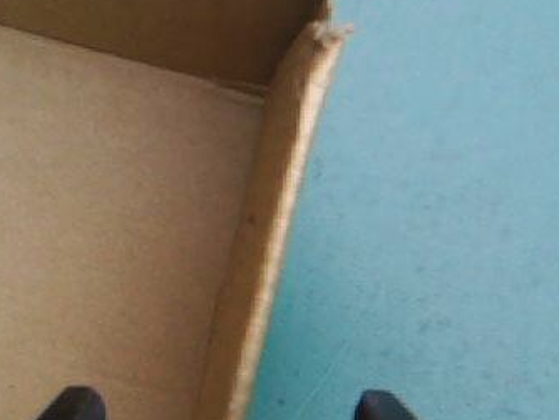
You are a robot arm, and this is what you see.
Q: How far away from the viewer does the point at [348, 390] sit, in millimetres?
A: 251mm from the camera.
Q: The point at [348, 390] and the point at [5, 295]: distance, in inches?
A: I'd say 4.2in.
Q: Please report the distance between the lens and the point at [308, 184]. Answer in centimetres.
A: I'd say 25.7cm.
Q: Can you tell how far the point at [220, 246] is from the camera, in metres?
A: 0.248m, roughly.
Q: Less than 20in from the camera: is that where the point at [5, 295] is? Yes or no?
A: yes
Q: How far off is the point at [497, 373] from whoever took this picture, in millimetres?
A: Somewhere near 255mm.
